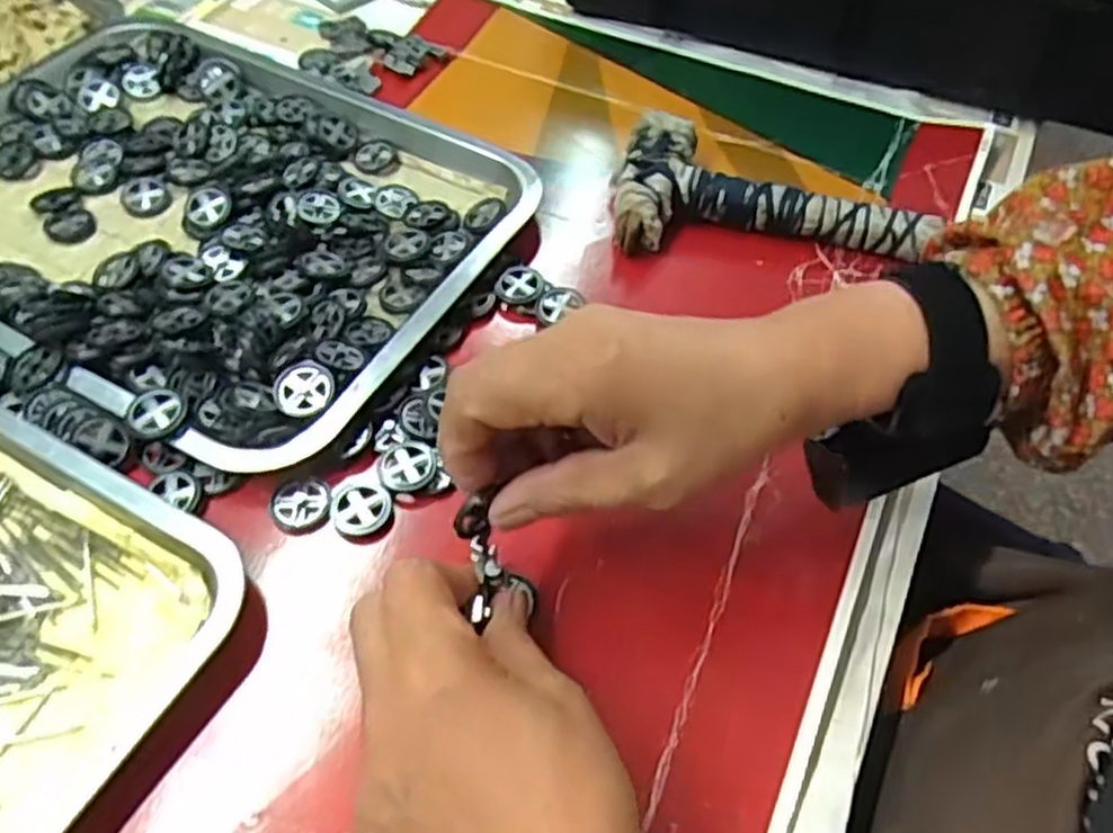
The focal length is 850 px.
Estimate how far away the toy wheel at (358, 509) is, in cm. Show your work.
Endpoints: (330, 512), (394, 512)
Actual size ≈ 2.9 cm
Size in the image = 394 - 330 = 64 px
Distance = focal length × actual size / size in the image = 850 × 2.9 / 64 = 38.5 cm
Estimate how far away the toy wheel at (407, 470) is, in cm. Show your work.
Endpoints: (377, 467), (438, 467)
Actual size ≈ 2.9 cm
Size in the image = 438 - 377 = 61 px
Distance = focal length × actual size / size in the image = 850 × 2.9 / 61 = 40.4 cm
